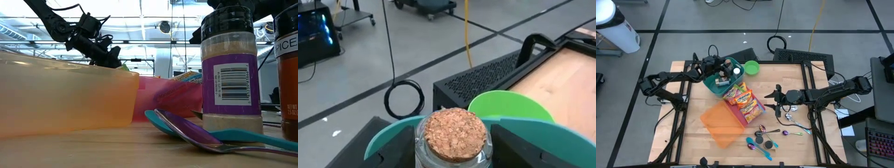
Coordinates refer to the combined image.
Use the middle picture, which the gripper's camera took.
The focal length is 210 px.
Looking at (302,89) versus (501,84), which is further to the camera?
(302,89)

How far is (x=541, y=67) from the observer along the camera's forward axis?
486 mm

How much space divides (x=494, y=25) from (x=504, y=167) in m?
3.052

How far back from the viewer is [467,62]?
2.143 meters

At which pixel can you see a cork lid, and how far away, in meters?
(455,131), 0.095 meters

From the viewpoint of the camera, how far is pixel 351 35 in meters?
2.464

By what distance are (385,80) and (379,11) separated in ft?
5.877

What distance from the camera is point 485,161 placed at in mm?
93

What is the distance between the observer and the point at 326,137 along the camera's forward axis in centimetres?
128.1

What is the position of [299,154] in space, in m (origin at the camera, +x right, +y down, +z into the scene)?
(-0.900, 0.427, 1.163)

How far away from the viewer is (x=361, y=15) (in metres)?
2.638

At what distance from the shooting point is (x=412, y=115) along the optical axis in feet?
4.770

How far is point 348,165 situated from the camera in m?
0.625

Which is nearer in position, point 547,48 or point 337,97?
point 547,48

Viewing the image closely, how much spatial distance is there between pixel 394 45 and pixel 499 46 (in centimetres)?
121.1

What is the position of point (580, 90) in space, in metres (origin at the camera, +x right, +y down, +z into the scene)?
(0.263, 0.013, 0.428)

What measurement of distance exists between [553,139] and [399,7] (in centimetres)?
347.3

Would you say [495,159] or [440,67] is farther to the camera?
[440,67]
